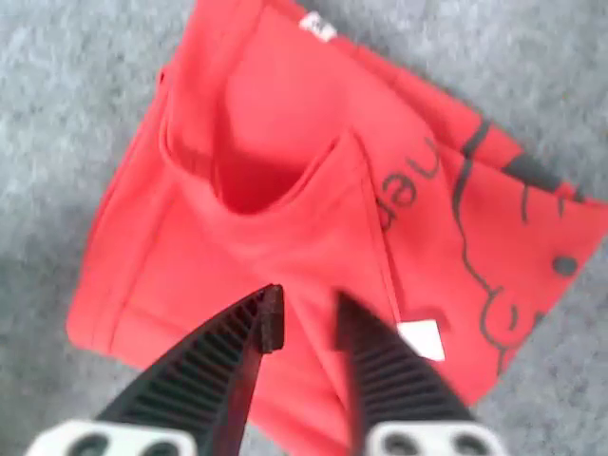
When you look at this picture and think about how far things are from the camera, which would you say is nearer, point (483, 352) or point (47, 22)?
Point (47, 22).
the red shirt at (285, 180) further than 0.3m from cam
no
I'd like the distance from the camera to point (203, 314).
Approximately 0.18m.
How far does the camera sit from point (573, 256)?
I'd say 0.18m.
Work out how far point (408, 227) is from the camera's viewpoint.
It's roughly 0.16m from the lens.
camera to point (149, 309) distance pls
Roughly 0.17m from the viewpoint.
What distance separates point (586, 256) from the camera?
The camera is 0.18m from point (586, 256).
